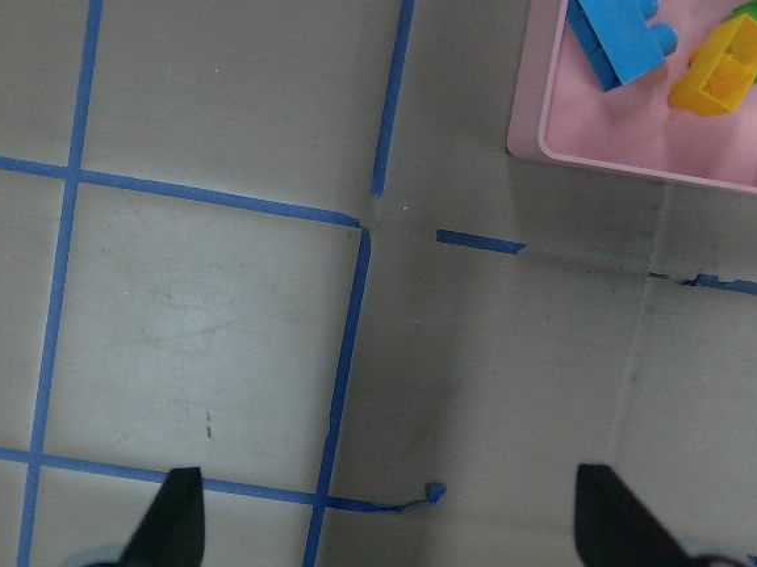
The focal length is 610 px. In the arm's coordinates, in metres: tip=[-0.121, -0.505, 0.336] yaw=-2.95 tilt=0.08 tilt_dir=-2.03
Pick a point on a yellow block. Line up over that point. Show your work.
Yellow block: at (726, 64)
Spot straight below the gripper: (344, 302)
Gap right in the picture ≈ 0.280 m
Gap up in the picture ≈ 0.176 m
Picture right, in the arm's axes = (cos(yaw), sin(yaw)) = (cos(-2.95), sin(-2.95)) = (-0.982, -0.190)
Picture up, in the arm's axes = (-sin(yaw), cos(yaw)) = (0.190, -0.982)
Move = gap right × picture right + gap up × picture up = 0.280 × (-0.982, -0.190) + 0.176 × (0.190, -0.982) = (-0.242, -0.226) m
New position = tip + move = (-0.121, -0.505) + (-0.242, -0.226) = (-0.363, -0.731) m
Length of the move = √((-0.242)² + (-0.226)²) = 0.331 m
Lined up to begin with (within 0.02 m)? 0.331 ≥ 0.02, so no
